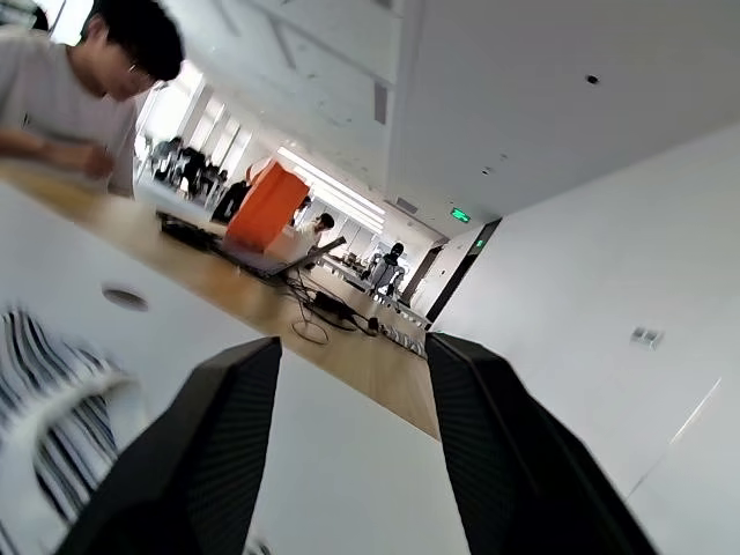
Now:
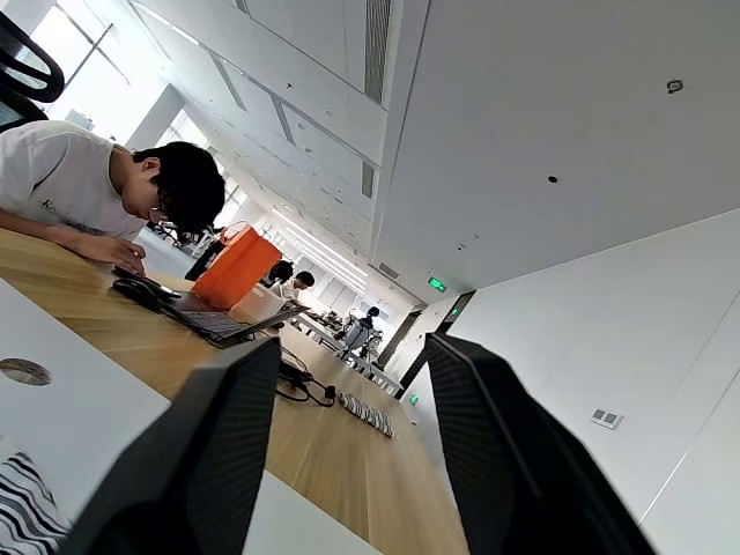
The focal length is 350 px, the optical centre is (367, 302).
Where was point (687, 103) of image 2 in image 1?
out of view
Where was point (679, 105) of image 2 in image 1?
out of view
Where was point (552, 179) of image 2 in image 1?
[590, 79]
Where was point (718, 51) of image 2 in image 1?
out of view
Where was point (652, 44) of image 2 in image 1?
out of view
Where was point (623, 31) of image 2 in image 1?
out of view
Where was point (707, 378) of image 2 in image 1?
out of view
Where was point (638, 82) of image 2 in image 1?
out of view
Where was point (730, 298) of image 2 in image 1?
out of view
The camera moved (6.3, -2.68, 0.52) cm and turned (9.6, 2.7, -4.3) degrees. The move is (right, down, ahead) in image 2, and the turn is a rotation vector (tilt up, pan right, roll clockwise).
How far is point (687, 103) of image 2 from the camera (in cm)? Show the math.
In image 1: out of view, so can't triangulate
Estimated depth ≈ 127.3 cm
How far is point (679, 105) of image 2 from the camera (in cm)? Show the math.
In image 1: out of view, so can't triangulate
Estimated depth ≈ 129.4 cm
